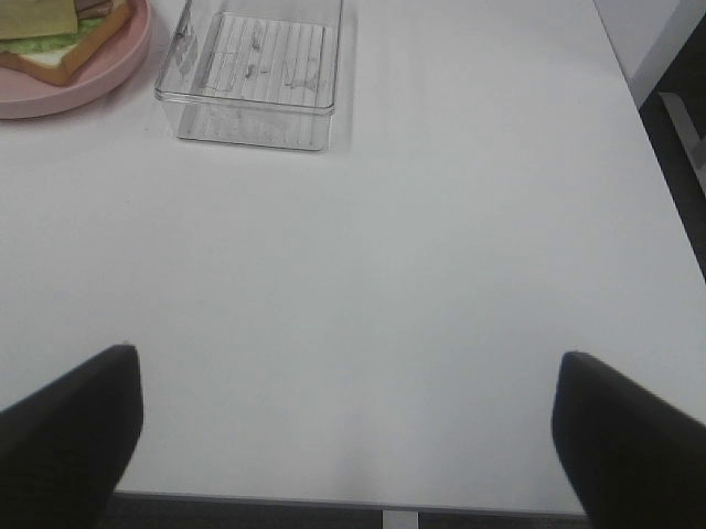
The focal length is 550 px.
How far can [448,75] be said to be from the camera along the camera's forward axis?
0.516 meters

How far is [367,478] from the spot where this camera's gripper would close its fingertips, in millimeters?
211

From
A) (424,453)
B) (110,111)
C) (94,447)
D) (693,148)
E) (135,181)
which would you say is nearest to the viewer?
(94,447)

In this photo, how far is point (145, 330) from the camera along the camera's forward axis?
344mm

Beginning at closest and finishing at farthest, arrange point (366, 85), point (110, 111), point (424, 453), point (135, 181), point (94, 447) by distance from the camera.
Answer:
point (94, 447) < point (424, 453) < point (135, 181) < point (110, 111) < point (366, 85)

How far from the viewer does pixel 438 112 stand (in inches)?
19.11

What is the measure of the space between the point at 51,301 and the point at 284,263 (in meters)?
0.147

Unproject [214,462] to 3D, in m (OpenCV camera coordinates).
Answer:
(-0.076, 0.120, 0.304)

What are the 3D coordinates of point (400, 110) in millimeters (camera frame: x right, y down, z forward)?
(42, -117, 483)

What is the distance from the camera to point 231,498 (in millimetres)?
295

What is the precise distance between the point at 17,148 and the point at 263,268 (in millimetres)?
213

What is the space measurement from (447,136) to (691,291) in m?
0.217

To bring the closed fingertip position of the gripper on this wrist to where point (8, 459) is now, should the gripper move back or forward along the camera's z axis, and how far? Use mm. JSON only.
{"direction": "back", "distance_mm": 47}

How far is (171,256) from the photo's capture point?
37.6cm

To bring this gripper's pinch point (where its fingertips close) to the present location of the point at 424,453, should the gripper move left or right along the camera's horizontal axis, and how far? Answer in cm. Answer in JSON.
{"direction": "right", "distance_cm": 4.1}

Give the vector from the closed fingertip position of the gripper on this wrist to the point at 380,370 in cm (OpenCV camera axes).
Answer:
(1.7, 4.8, 22.3)

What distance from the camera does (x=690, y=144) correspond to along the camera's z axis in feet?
5.064

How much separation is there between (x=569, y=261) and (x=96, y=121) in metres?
0.380

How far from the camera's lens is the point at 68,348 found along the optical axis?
0.333m

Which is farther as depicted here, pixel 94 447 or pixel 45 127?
pixel 45 127

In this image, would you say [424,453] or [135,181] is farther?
[135,181]

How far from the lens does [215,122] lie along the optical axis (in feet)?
1.373

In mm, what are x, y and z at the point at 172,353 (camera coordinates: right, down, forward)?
(-110, 66, 337)

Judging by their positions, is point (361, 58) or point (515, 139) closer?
point (515, 139)

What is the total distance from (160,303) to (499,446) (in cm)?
22.6

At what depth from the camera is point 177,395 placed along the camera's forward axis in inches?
12.73

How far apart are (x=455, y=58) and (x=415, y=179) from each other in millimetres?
164
